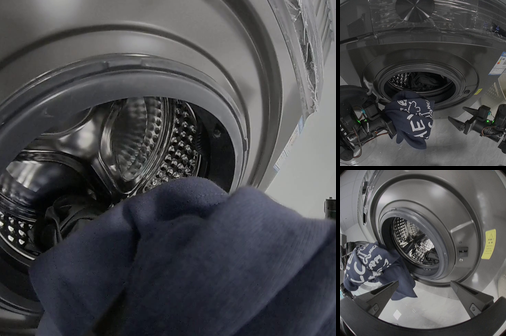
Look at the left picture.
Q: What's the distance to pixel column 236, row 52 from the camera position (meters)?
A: 0.129 meters.
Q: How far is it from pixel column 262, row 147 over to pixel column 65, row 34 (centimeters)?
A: Somewhere around 25.9 centimeters.
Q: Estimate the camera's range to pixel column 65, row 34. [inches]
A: Close to 2.6 inches.
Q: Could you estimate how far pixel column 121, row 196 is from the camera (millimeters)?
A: 517 millimeters, roughly.
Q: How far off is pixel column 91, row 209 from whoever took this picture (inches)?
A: It's 12.8 inches away.
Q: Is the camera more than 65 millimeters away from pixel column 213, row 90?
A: yep
